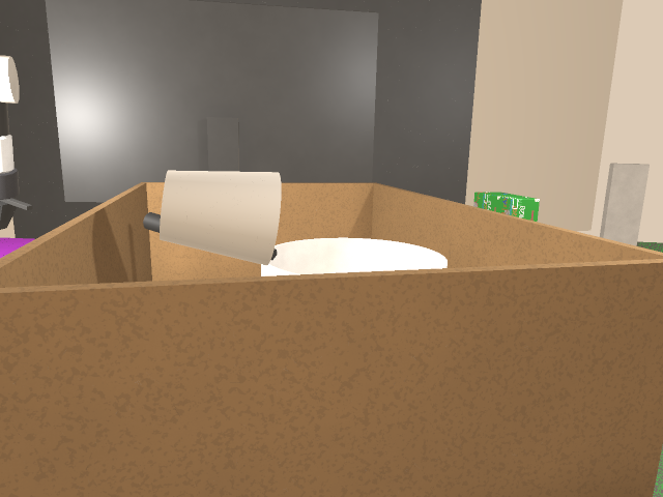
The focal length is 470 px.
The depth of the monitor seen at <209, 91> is 87cm.
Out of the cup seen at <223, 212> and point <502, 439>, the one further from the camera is the cup seen at <223, 212>.
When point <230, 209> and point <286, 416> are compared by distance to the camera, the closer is point <286, 416>.
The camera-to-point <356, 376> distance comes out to 25cm.
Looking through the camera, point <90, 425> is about 22cm away.
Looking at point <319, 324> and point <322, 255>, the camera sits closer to point <319, 324>.
